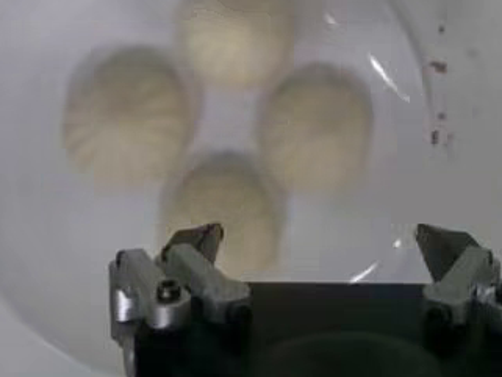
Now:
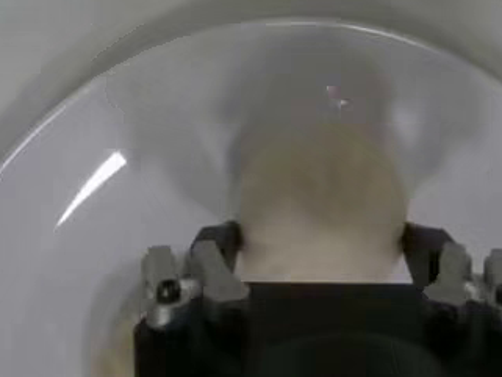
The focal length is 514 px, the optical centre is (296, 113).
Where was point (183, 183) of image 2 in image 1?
[139, 3]
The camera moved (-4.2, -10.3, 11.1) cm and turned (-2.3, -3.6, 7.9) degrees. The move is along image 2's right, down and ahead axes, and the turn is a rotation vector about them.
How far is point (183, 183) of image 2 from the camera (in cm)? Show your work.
In image 1: (139, 3)
Lens distortion: small
Without the rotation = (139, 3) rotated by (2.3, 3.6, -7.9) degrees = (158, 4)
Shift in y = 4 - 183 = -179 px
Pixels from centre = 4 - 113 = -109 px
Depth = (focal length · move down - pixels from centre · move ahead) / shift = (514 · (-10.3) - (-109) · 11.1) / (-179) = (-5294.2 - (-1209.9)) / (-179) = -4084.3 / (-179) = 22.8 cm
